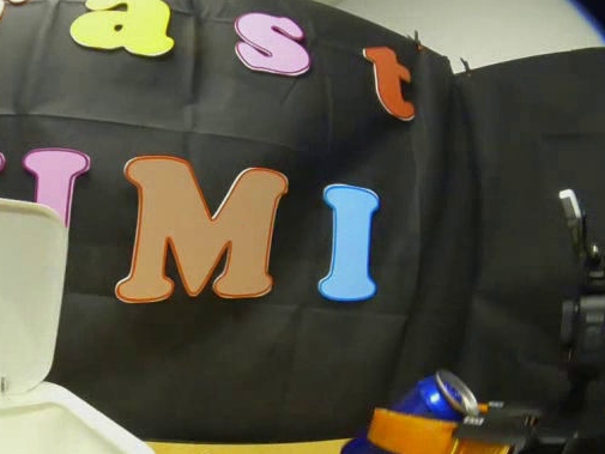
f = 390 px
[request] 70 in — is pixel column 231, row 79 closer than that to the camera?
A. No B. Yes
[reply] B
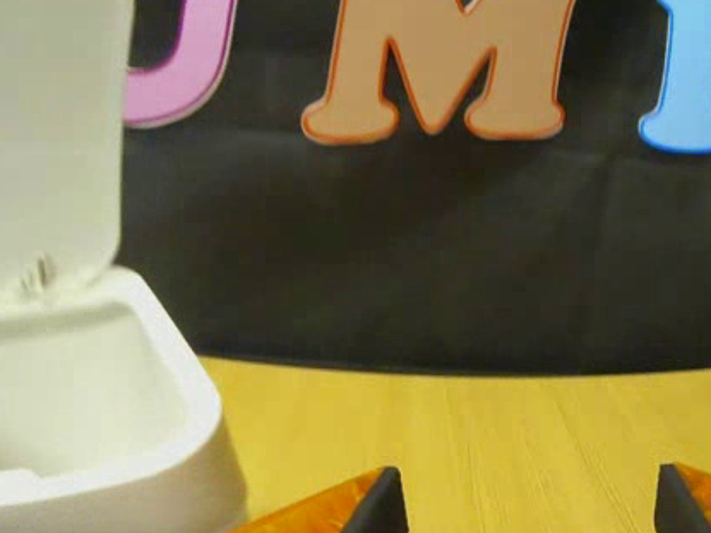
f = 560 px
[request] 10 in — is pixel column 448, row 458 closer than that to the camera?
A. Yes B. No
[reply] B
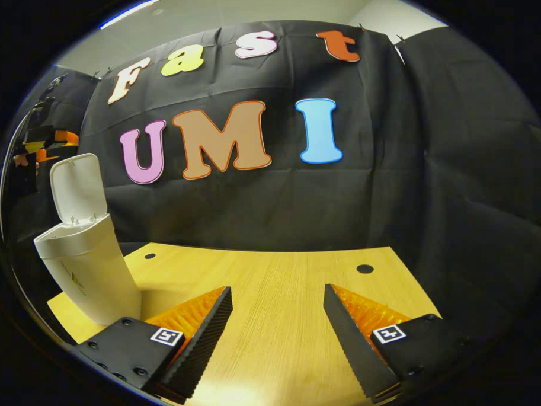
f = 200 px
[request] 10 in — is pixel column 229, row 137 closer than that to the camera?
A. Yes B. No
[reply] B
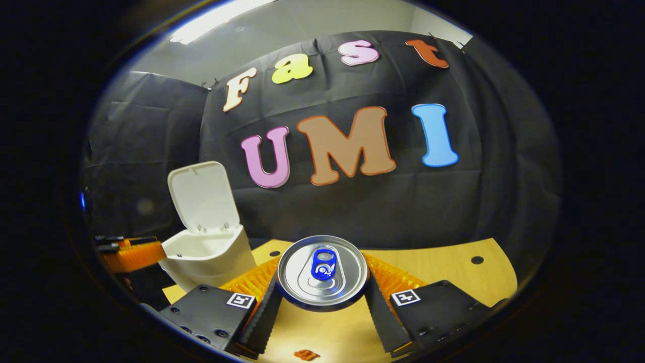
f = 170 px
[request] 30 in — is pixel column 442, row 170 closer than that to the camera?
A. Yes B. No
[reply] A
